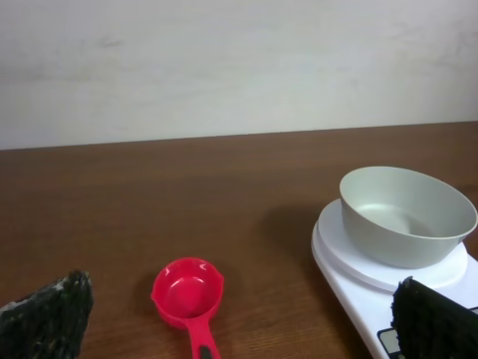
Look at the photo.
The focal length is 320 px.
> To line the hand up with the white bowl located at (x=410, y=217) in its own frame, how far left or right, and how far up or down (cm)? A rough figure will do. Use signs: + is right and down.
(17, 12)
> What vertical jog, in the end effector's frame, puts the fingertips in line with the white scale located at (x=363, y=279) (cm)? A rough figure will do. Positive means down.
13
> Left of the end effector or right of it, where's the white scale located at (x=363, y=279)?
right
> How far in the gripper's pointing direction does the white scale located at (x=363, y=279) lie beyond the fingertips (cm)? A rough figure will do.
15
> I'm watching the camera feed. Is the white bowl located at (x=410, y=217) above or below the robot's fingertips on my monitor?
above
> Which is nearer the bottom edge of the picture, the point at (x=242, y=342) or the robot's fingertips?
the point at (x=242, y=342)
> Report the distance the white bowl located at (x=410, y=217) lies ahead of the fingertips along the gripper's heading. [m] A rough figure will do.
0.22
